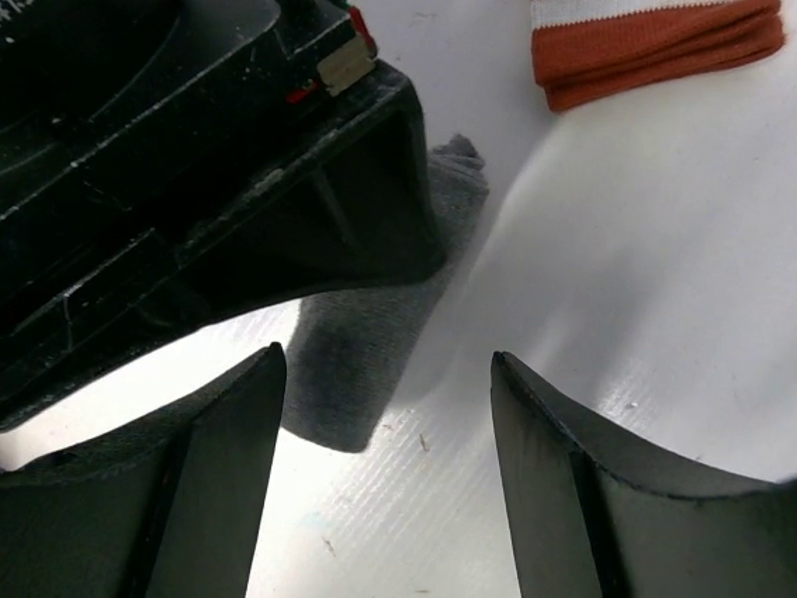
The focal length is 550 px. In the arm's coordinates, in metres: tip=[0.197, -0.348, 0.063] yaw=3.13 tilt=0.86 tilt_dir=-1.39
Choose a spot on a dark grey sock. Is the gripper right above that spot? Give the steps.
Dark grey sock: pixel (356, 335)
Where the gripper would land: (405, 350)
Error right in the picture ≈ -0.013 m
Error up in the picture ≈ 0.005 m
Picture right, in the arm's axes = (cos(yaw), sin(yaw)) = (cos(3.13), sin(3.13)) = (-1.000, 0.012)
Picture up, in the arm's axes = (-sin(yaw), cos(yaw)) = (-0.012, -1.000)
Move = error right × picture right + error up × picture up = -0.013 × (-1.000, 0.012) + 0.005 × (-0.012, -1.000) = (0.013, -0.005) m
Target = tip + move = (0.197, -0.348) + (0.013, -0.005) = (0.210, -0.353) m
Length of the move = √(0.013² + (-0.005)²) = 0.014 m
Lined up (within 0.02 m)? 0.014 < 0.02, so yes
